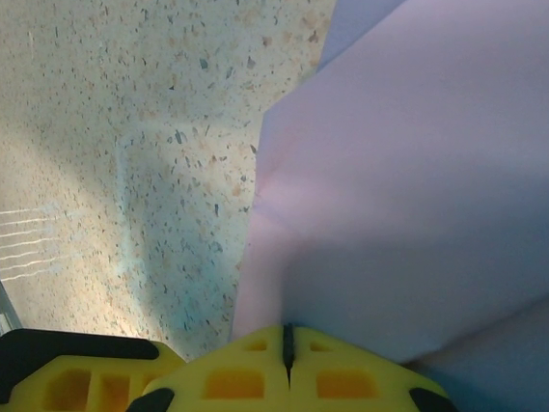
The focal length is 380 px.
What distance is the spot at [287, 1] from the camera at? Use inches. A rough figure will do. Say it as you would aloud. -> Three inches.
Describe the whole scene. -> A large, pale lilac sheet with angular edges covers much of the right side of the view, over a light speckled surface. Yellow and black gripper fingers are at the bottom, and there are patches of shadow and thin wavy streaks of light on the left.
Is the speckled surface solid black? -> No, it is a light color with small darker flecks.
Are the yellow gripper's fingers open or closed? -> The gripper looks closed, with its fingertips meeting.
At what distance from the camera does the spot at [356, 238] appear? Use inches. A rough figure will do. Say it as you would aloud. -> Three inches.
